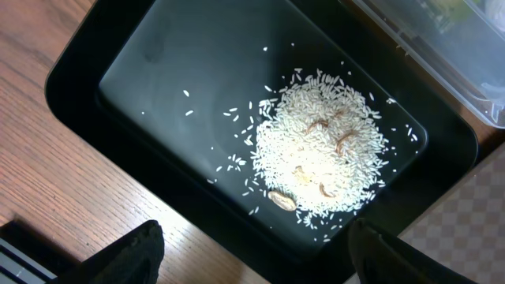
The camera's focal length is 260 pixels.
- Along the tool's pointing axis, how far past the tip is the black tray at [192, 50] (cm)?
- 15 cm.
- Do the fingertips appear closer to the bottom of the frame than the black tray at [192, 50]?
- Yep.
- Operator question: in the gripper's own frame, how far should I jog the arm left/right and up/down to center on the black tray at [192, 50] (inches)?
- Left by 2 in, up by 2 in.
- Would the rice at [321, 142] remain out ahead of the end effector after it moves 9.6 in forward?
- Nope.
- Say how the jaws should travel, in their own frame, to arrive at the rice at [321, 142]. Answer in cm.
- Right by 6 cm, down by 2 cm, forward by 12 cm.
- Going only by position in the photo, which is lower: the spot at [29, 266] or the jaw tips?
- The spot at [29, 266].
